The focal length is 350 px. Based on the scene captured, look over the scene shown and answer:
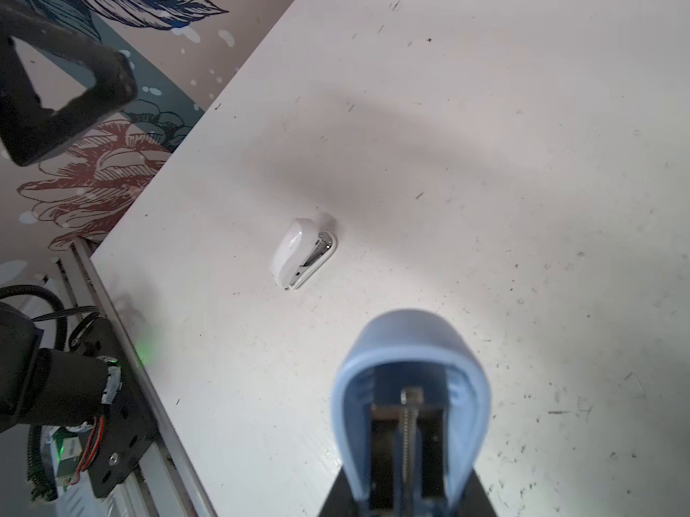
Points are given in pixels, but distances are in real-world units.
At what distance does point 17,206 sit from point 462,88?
2.037 ft

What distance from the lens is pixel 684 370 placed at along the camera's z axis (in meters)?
0.16

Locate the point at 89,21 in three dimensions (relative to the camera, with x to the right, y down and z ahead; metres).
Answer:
(-0.330, -0.294, 0.550)

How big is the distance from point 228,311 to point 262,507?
0.559 feet

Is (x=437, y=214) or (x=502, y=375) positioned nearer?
(x=502, y=375)

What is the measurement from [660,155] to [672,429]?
0.16 metres

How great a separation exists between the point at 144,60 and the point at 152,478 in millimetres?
540

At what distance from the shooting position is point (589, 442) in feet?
0.55

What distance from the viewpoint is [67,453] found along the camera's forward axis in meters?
0.39

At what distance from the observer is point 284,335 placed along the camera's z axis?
322mm

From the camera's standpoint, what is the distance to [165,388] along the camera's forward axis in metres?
0.38

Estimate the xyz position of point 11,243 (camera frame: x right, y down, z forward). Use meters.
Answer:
(-0.462, -0.019, 0.597)

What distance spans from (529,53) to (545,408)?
28.5 cm

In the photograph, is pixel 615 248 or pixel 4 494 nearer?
pixel 615 248

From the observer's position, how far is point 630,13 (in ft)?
0.85

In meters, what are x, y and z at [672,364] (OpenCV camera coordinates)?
(0.176, 0.054, 0.160)

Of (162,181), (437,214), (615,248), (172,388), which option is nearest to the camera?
(615,248)

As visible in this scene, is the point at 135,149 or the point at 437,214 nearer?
the point at 437,214

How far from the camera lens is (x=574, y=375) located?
184 mm

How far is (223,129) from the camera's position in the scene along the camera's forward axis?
1.782 ft

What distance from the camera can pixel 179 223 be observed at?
497 millimetres

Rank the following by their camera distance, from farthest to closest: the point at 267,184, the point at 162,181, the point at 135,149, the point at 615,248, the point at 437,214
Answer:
the point at 135,149
the point at 162,181
the point at 267,184
the point at 437,214
the point at 615,248

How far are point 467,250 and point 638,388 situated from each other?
0.435ft
